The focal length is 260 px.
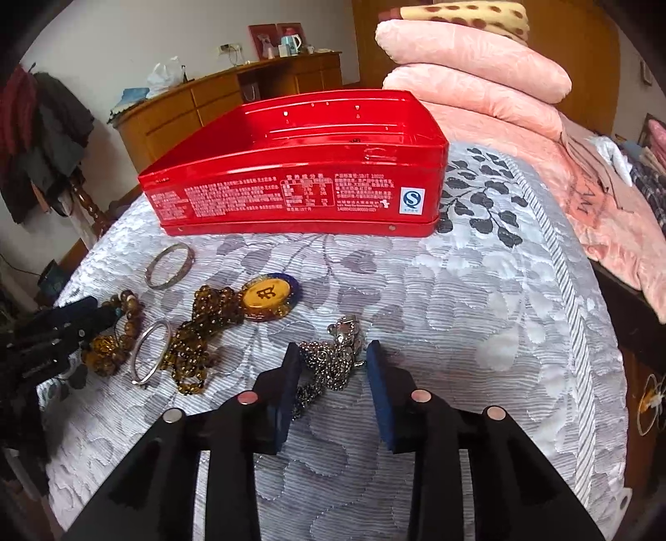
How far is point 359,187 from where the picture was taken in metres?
0.148

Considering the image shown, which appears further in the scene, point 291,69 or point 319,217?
point 291,69

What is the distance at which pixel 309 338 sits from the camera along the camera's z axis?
13.2 cm

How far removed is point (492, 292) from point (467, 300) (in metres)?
0.020

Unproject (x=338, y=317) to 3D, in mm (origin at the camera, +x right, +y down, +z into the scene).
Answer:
(3, 18, 138)

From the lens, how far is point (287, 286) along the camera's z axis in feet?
0.488

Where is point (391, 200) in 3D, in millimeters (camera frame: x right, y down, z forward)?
(36, -52, 151)

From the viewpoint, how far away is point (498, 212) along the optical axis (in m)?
0.183

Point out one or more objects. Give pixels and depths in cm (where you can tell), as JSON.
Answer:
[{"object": "oval pendant", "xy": [267, 302], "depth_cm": 14.1}, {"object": "bedspread", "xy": [458, 312], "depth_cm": 13.1}, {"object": "heaped silver chain", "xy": [333, 358]}, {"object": "open red tin", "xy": [300, 183], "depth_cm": 15.1}, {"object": "amber bead necklace", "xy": [200, 333]}]

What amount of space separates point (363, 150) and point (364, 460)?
15.5cm

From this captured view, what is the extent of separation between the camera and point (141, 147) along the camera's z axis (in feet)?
3.396

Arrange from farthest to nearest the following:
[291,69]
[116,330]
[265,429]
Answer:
[291,69] > [116,330] > [265,429]

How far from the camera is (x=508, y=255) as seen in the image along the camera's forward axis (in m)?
0.152

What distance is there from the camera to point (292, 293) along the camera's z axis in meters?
0.146

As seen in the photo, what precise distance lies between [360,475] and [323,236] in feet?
0.492

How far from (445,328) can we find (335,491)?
0.097m

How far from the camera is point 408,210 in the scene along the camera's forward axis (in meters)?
0.155

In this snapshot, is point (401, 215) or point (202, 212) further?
point (202, 212)
